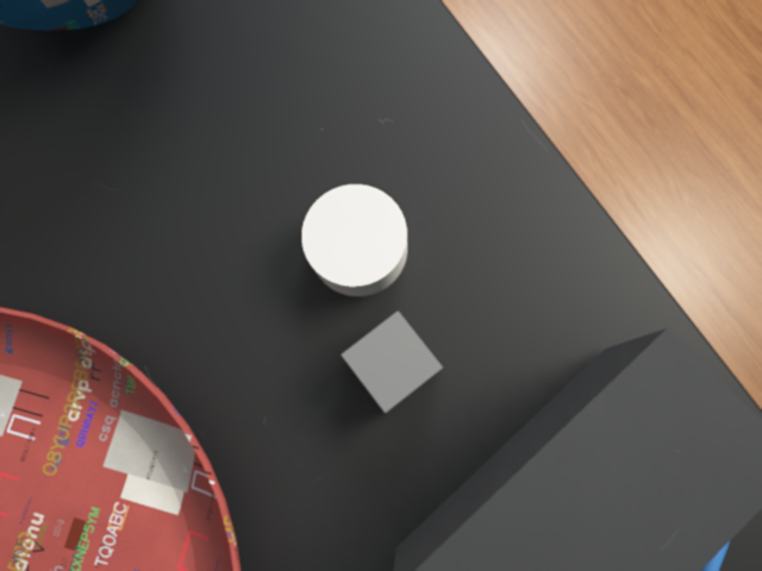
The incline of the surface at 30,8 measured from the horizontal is 77°.
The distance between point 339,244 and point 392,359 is 5 centimeters.
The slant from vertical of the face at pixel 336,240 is 90°.
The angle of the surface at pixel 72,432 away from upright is 90°.
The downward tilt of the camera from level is 79°.
